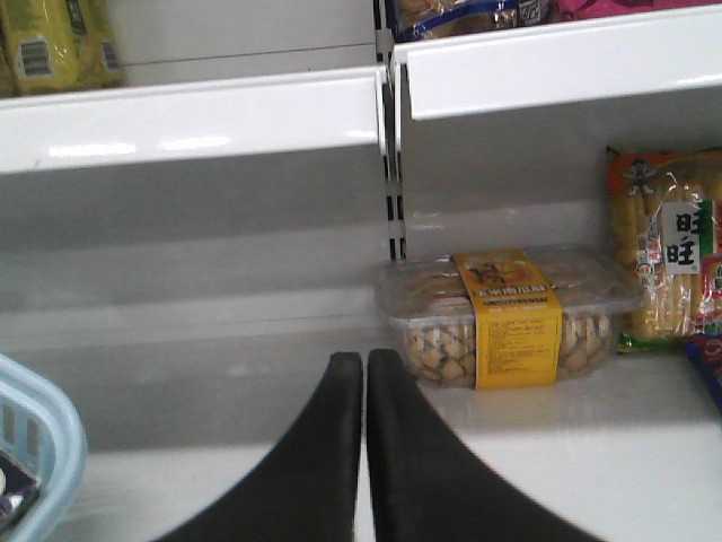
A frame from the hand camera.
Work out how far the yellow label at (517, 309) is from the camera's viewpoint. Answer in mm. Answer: That's 481mm.
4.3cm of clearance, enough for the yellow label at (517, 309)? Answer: no
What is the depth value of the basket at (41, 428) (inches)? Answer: Looks like 12.6in.
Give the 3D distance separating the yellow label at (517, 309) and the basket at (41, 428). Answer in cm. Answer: My estimate is 35.9cm.
